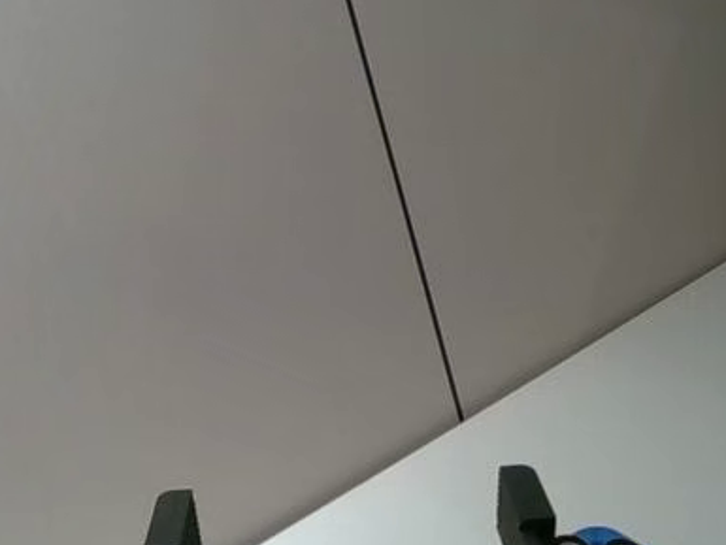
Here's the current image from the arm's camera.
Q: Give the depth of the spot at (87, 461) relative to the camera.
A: 18.5 inches.
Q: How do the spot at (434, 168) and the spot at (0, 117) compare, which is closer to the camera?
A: The spot at (0, 117).
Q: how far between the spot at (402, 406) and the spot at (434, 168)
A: 7.4 inches.
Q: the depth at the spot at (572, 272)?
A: 26.0 inches.
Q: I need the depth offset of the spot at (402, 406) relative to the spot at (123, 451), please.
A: 4.4 inches.
